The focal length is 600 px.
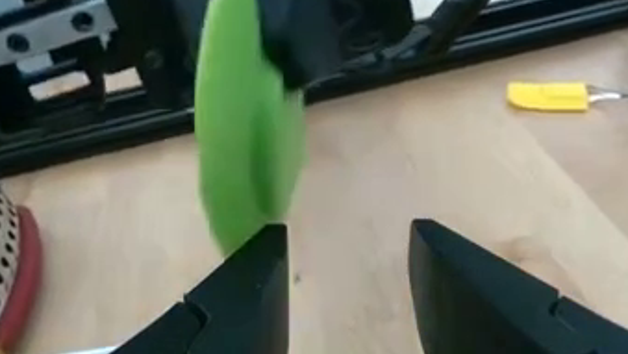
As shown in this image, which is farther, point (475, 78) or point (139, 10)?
point (475, 78)

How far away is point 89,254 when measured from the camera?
42.2 centimetres

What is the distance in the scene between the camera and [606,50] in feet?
1.73

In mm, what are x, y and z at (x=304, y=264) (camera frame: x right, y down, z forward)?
(-7, 55, 390)

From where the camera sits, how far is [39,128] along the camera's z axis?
0.586 feet

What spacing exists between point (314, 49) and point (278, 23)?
0.01m

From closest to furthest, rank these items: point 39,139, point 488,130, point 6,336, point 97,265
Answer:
point 6,336 < point 97,265 < point 488,130 < point 39,139

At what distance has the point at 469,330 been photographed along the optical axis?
0.266 ft

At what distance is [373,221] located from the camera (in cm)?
41.0

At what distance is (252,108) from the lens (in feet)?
0.31

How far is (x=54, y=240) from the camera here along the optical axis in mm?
440

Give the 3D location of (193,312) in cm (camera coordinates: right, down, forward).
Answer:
(-1.4, 1.6, 7.2)

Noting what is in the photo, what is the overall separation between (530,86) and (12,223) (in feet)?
1.34

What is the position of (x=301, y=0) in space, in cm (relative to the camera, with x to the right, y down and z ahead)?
(-0.2, -3.2, 10.7)

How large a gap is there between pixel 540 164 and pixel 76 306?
12.94 inches

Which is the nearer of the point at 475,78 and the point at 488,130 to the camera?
the point at 488,130

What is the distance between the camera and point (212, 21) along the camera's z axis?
88 millimetres

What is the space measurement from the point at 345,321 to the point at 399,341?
1.29 inches

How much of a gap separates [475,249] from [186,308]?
1.81 inches

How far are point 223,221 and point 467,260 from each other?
39 mm

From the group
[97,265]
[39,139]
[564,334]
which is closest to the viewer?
[564,334]

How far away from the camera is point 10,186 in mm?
499

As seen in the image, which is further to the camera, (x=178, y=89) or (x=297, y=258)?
(x=297, y=258)
